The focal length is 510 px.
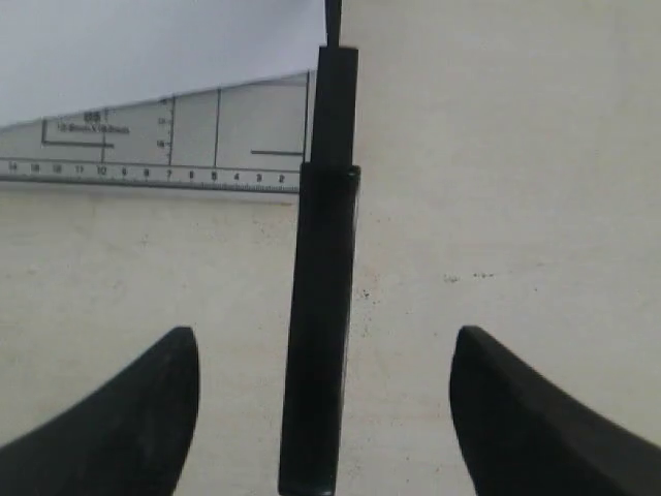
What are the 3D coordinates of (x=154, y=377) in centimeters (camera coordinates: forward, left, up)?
(9.1, 3.1, -2.7)

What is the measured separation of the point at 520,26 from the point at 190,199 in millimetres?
187

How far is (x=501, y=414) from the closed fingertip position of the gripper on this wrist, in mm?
43

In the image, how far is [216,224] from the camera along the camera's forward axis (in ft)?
0.848

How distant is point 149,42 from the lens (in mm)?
226

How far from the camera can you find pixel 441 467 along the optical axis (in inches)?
9.80

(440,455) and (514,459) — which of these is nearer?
(514,459)

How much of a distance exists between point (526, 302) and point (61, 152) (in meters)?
0.226

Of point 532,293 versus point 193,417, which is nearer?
point 193,417

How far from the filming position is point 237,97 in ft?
0.731

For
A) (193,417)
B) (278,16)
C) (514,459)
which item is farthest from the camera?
(278,16)

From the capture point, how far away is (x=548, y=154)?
0.827 ft

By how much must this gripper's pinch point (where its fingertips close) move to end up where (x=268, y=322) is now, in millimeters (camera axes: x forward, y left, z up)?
(135, 30, -17)

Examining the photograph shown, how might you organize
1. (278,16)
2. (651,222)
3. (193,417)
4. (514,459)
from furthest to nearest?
(651,222) → (278,16) → (193,417) → (514,459)

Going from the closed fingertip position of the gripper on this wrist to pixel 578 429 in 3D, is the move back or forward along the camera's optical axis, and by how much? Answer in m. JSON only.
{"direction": "back", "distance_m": 0.044}

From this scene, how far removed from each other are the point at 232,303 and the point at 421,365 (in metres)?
0.099

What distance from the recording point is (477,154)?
254 millimetres

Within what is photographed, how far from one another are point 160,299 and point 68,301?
0.047m

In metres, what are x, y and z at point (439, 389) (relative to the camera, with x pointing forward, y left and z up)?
(0.250, -0.054, -0.080)

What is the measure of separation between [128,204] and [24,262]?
0.061 m

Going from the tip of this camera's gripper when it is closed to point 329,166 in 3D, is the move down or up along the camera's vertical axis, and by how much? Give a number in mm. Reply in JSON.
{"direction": "up", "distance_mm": 44}

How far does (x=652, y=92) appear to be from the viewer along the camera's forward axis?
0.251 metres

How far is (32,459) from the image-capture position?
0.066 metres

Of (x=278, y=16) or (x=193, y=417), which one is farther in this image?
(x=278, y=16)

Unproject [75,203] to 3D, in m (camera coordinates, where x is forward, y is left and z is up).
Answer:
(0.262, 0.129, 0.012)

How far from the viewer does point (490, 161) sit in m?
0.253

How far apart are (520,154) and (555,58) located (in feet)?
0.167
